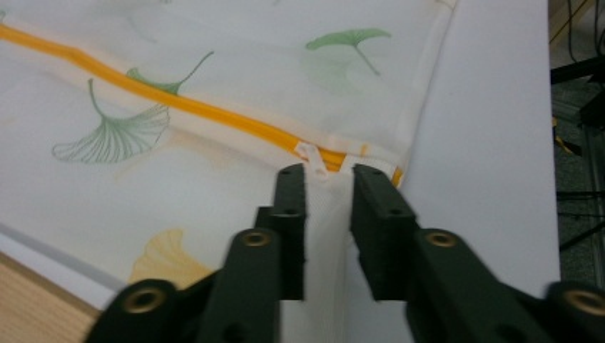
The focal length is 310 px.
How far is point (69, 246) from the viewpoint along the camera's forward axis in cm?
11.6

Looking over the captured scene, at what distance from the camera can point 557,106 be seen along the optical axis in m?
1.096

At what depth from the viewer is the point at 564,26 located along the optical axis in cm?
115.6

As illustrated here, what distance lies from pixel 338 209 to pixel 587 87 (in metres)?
1.529

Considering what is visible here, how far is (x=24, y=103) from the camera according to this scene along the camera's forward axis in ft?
0.506

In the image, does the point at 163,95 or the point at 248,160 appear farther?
the point at 163,95

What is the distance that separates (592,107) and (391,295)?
1372 mm

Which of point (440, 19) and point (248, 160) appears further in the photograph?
point (440, 19)

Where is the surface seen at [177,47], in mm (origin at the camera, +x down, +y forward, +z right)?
(-75, 188, -75)

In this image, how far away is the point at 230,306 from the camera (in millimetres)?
50

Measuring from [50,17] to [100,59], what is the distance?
0.057 metres

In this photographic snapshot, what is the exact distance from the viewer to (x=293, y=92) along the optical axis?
0.568 feet

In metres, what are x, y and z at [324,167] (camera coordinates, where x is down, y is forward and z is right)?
(-0.001, 0.135, 0.010)

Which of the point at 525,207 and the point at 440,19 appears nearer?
the point at 525,207

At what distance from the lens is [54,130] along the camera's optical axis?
0.146 m

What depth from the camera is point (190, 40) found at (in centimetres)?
19.3

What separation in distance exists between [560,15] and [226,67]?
150.8 centimetres
